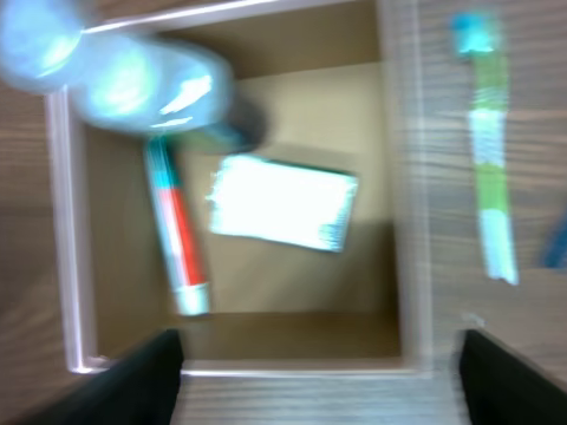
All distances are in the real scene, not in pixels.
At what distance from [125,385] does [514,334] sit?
269 mm

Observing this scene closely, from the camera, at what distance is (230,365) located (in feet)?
0.670

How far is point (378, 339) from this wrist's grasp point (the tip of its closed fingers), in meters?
0.147

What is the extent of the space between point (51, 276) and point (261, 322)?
0.195 metres

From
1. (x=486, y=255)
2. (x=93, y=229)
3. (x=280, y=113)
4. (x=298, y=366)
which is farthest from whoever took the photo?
(x=280, y=113)

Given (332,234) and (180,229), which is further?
(180,229)

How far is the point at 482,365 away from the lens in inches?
3.09

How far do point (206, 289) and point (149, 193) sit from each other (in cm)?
8.6

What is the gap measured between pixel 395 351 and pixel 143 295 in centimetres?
17.7

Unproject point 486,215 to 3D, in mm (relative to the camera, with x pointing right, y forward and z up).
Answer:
(142, 257, -2)

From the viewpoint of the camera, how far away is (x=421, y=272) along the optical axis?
0.884 ft

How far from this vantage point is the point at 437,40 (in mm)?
262

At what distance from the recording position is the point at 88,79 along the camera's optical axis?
16.8cm

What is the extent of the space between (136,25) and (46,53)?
0.067 metres

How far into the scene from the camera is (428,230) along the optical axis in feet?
0.877

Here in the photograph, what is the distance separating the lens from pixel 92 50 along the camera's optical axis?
0.161 metres

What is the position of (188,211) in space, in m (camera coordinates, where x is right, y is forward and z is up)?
(-0.074, 0.307, 0.000)

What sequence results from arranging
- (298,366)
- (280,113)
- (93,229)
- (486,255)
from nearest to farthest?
1. (298,366)
2. (93,229)
3. (486,255)
4. (280,113)

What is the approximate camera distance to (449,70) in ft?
0.855

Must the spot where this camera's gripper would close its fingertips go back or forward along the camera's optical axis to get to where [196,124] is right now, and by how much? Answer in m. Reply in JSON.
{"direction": "forward", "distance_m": 0.107}

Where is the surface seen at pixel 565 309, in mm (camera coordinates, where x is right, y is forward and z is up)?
(193, 247, -67)

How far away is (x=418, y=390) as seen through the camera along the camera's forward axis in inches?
10.70

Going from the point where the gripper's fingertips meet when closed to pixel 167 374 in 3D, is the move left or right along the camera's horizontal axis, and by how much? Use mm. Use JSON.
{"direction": "left", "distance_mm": 34}

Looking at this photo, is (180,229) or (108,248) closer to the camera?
(108,248)

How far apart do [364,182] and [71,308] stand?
199 mm

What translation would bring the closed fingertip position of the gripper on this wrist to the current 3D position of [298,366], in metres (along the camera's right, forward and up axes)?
(0.000, 0.104, -0.046)
